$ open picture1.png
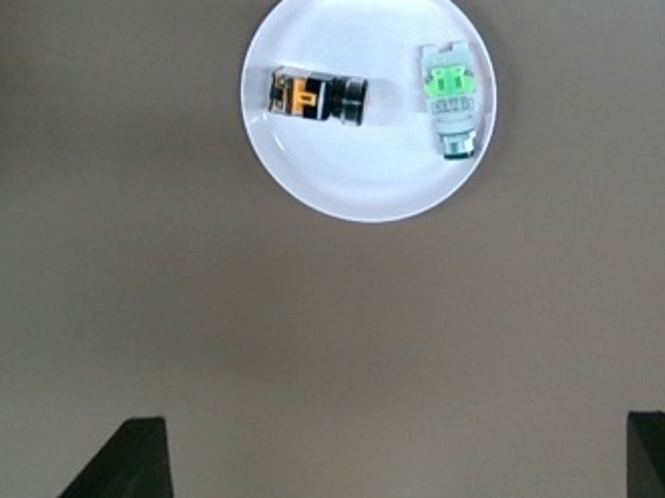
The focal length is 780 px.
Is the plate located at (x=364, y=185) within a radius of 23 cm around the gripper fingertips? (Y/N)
N.
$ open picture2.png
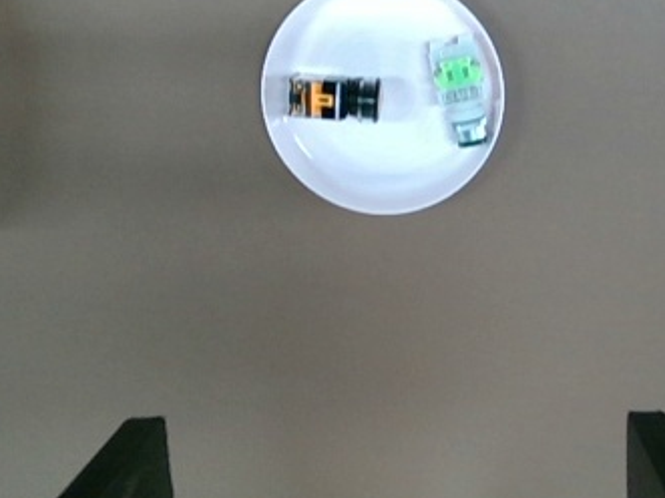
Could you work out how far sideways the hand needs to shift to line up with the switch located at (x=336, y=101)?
Seen from the wrist camera, the switch located at (x=336, y=101) is offset from the fingertips by 6.8 cm to the left.
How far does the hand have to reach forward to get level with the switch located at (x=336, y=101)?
The forward offset of the switch located at (x=336, y=101) from the gripper's fingertips along the gripper's pointing direction is 41.8 cm.
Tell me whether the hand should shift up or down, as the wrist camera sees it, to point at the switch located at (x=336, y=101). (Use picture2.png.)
As shown by the wrist cam, the gripper reaches the switch located at (x=336, y=101) in aim by moving up.
